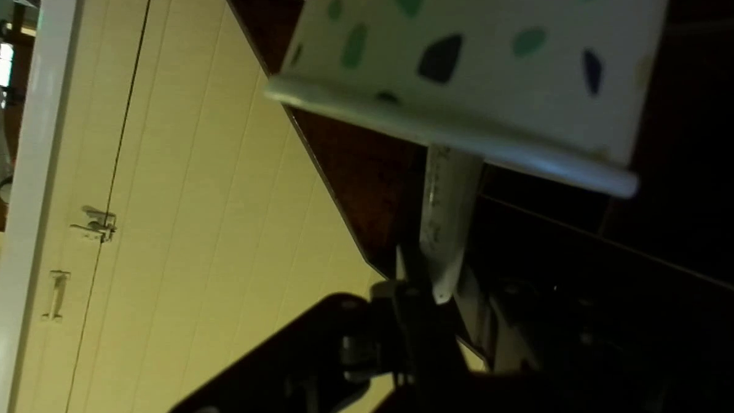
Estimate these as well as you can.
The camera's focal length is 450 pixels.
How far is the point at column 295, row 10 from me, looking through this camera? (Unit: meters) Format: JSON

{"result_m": 0.406}

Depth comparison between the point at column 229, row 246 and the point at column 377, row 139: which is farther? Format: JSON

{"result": "point at column 229, row 246"}

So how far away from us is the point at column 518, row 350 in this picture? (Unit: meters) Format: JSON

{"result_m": 0.106}

